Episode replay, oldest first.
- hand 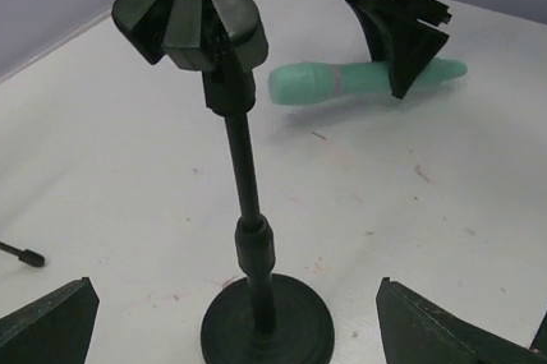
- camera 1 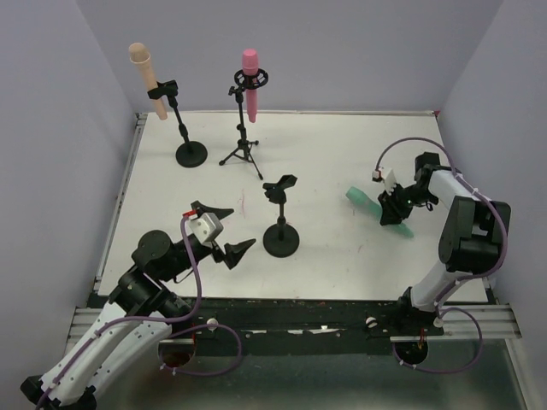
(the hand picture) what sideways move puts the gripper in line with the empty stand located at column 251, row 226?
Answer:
right by 0.3 cm
